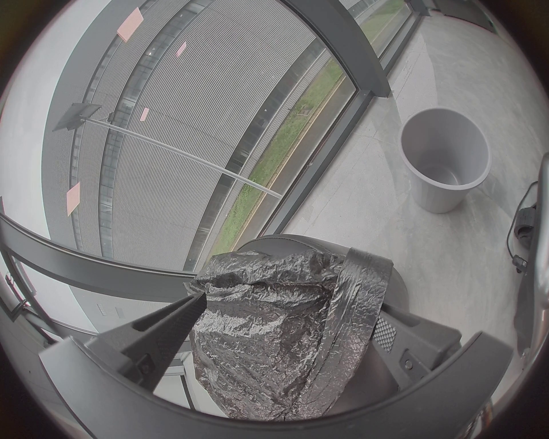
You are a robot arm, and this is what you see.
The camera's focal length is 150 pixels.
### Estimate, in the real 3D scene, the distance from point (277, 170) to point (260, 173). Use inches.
Close to 3 in.

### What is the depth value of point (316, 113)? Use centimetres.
Depth: 59 cm.

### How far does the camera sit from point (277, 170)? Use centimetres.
I'd estimate 69 cm.

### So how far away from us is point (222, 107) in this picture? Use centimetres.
I'd estimate 44 cm.

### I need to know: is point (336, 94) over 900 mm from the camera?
no

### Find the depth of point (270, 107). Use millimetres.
That's 503 mm.

